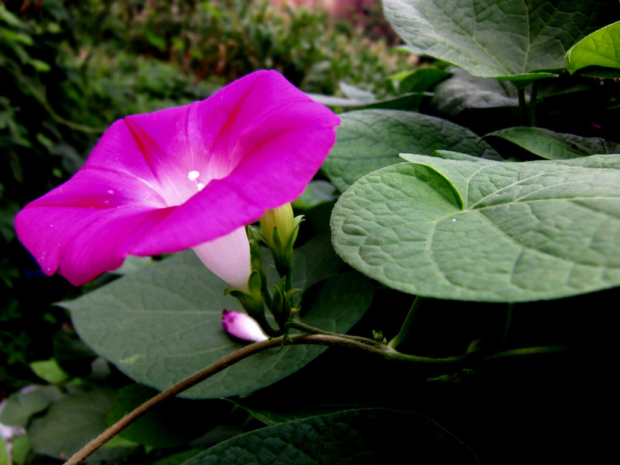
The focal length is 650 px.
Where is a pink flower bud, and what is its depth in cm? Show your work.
Position in the image: (242, 326)
Opposite edges: (222, 315), (266, 339)
Span in pixels = √((266 - 222)² + (339 - 315)²) = 50 px
Physical span ≈ 1.1 cm
Distance = focal length · physical span / span in pixels = 650 · 1.1 / 50 = 14.3 cm
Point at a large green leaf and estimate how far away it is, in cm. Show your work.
Position in the image: (191, 331)
Opposite edges: (77, 329), (362, 313)
Span in pixels = √((362 - 77)² + (329 - 313)²) = 285 px
Physical span ≈ 6.7 cm
Distance = focal length · physical span / span in pixels = 650 · 6.7 / 285 = 15.3 cm
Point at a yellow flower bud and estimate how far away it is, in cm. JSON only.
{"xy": [279, 223], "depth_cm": 11.8}
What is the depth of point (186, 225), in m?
0.092
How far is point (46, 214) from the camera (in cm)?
11.1
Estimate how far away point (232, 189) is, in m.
0.096
